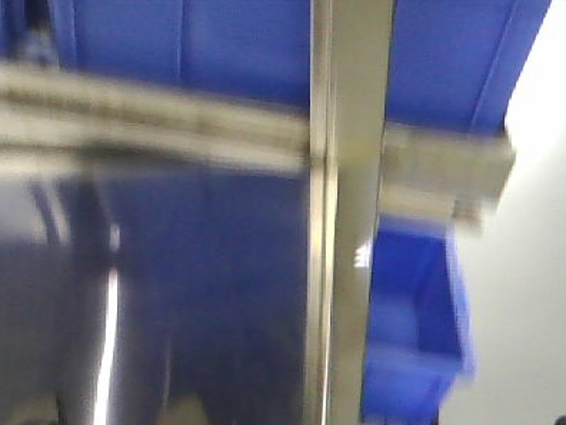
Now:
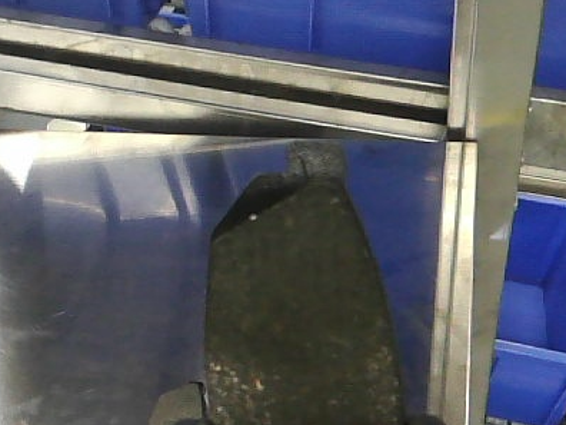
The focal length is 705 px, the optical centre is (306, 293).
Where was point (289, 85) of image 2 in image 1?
[158, 112]
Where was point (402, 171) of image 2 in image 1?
[267, 194]
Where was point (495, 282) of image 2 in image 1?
[360, 298]
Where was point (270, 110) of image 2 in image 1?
[140, 136]
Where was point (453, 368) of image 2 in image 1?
[312, 374]
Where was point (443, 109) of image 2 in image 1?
[306, 136]
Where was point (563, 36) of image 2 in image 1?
[411, 73]
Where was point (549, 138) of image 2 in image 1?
[402, 164]
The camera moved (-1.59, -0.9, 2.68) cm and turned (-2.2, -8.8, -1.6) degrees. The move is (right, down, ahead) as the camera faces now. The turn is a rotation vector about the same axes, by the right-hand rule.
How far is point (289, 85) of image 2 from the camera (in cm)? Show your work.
In image 1: (158, 112)
Lens distortion: small
Without the rotation = (158, 112) rotated by (2.2, 8.8, 1.6) degrees = (273, 84)
Disparity in x = 273 − 289 = -16 px
Pixels from centre = 273 − 306 = -33 px
Depth = (focal length × move right − pixels from centre × move ahead) ÷ disparity = (705 × (-1.59) − (-33) × 2.68) ÷ (-16) = (-1120.95 − (-88.44)) ÷ (-16) = -1032.51 ÷ (-16) = 64.5 cm
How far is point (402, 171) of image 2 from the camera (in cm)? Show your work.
In image 1: (267, 194)
Lens distortion: small
Without the rotation = (267, 194) rotated by (2.2, 8.8, 1.6) degrees = (379, 166)
Disparity in x = 379 − 402 = -23 px
Pixels from centre = 379 − 306 = 73 px
Depth = (focal length × move right − pixels from centre × move ahead) ÷ disparity = (705 × (-1.59) − 73 × 2.68) ÷ (-23) = (-1120.95 − 195.64) ÷ (-23) = -1316.59 ÷ (-23) = 57.2 cm
